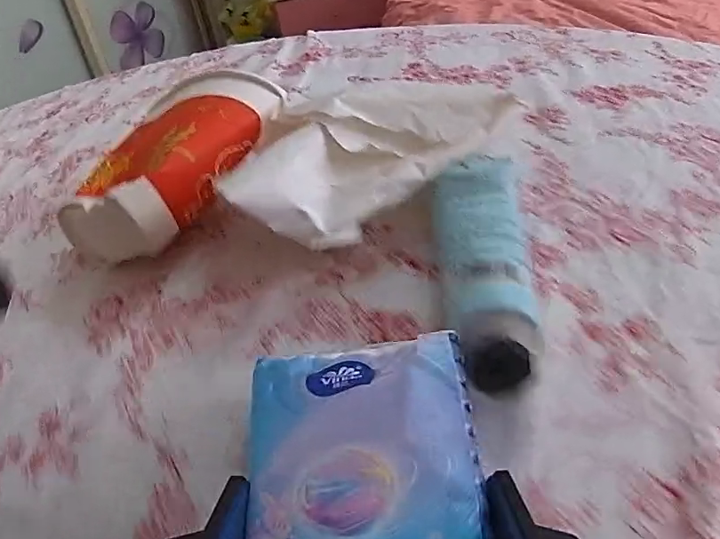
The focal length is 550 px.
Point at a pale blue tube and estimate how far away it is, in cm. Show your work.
Position in the image: (485, 259)
Edges: (443, 280), (530, 267)
Apparent span = √((530 − 443)² + (280 − 267)²) = 88 px
Physical span ≈ 2.6 cm
Distance from the camera = focal length × physical span ÷ apparent span = 550 × 2.6 ÷ 88 = 16.2 cm
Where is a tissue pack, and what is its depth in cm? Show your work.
Position in the image: (366, 479)
Edges: (249, 502), (481, 482)
Apparent span = √((481 − 249)² + (502 − 482)²) = 233 px
Physical span ≈ 4.7 cm
Distance from the camera = focal length × physical span ÷ apparent span = 550 × 4.7 ÷ 233 = 11.1 cm
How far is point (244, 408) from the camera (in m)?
0.153
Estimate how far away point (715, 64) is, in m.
0.281
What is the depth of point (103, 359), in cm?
17.4
